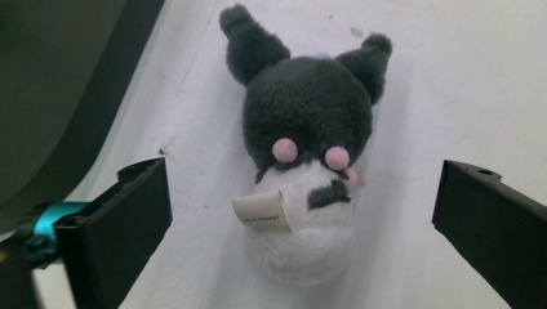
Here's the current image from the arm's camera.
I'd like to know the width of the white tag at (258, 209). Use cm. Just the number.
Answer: 1.7
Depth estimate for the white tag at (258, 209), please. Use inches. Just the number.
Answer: 3.8
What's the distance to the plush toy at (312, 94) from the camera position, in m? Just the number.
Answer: 0.116
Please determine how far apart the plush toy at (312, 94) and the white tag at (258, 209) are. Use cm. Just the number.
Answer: 5.2
